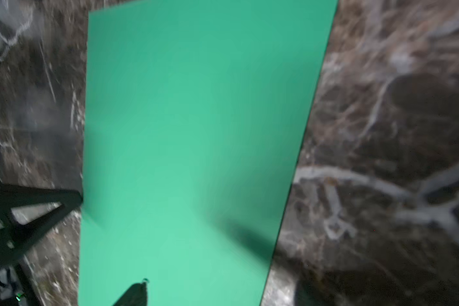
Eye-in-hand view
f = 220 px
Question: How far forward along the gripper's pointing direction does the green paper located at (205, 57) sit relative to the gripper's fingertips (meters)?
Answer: That'd be 0.069 m.

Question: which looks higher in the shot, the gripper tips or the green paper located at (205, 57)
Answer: The green paper located at (205, 57) is higher in the shot.

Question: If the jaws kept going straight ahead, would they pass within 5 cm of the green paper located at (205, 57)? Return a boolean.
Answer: false

